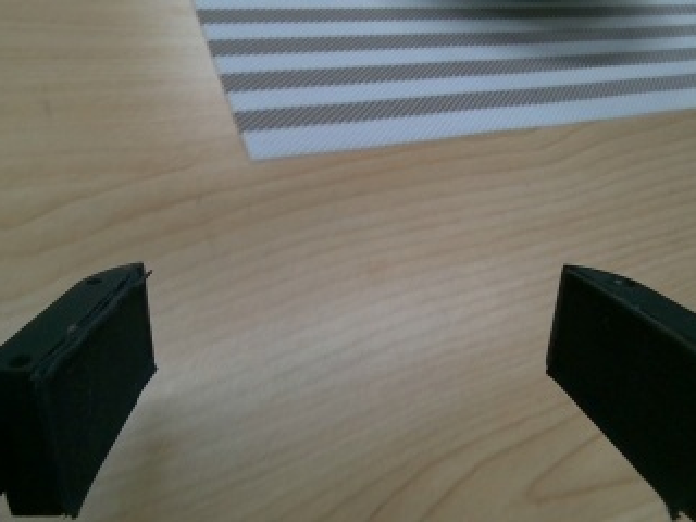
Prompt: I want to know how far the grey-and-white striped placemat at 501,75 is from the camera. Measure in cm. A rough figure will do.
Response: 24cm

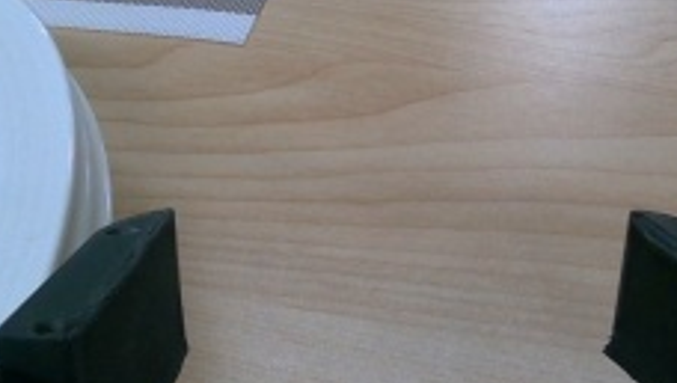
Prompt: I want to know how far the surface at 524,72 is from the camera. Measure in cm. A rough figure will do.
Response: 19cm

